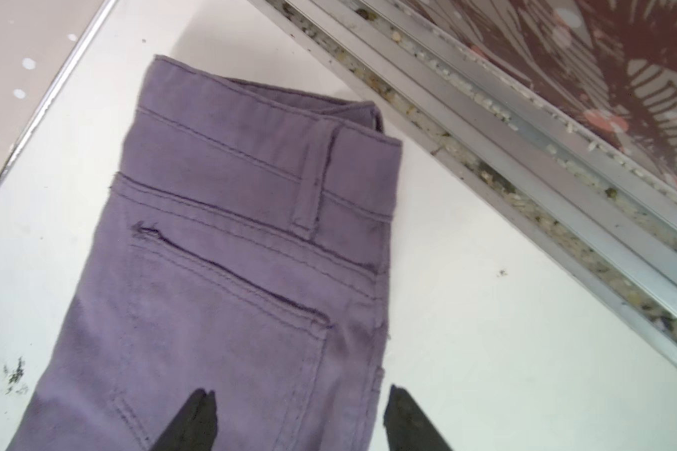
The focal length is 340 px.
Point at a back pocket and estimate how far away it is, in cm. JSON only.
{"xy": [227, 312], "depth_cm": 18.2}
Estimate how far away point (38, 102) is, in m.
0.327
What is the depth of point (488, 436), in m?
0.155
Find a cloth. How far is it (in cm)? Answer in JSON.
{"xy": [237, 282], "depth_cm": 18.0}
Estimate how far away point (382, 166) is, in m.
0.165
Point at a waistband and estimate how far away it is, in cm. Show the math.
Location: (237, 148)
Edge pixels: (148, 70), (398, 169)
Apparent size = sqrt((398 - 148)**2 + (169 - 70)**2) = 269 px
Actual size ~ 14.6 cm
Depth = focal length * actual size / apparent size = 340 * 14.6 / 269 = 18.5 cm
